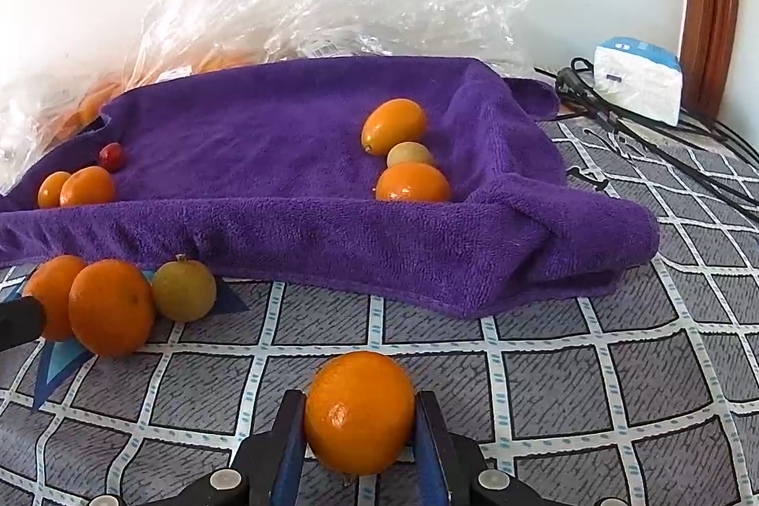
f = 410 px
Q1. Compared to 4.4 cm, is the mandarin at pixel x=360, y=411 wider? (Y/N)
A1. N.

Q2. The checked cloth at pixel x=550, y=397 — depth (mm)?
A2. 124 mm.

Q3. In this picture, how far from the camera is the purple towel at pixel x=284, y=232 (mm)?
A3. 155 mm.

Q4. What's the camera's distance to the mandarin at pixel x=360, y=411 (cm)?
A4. 10.0 cm.

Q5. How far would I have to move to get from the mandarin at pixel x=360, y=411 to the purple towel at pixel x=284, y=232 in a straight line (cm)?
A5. 8.2 cm.

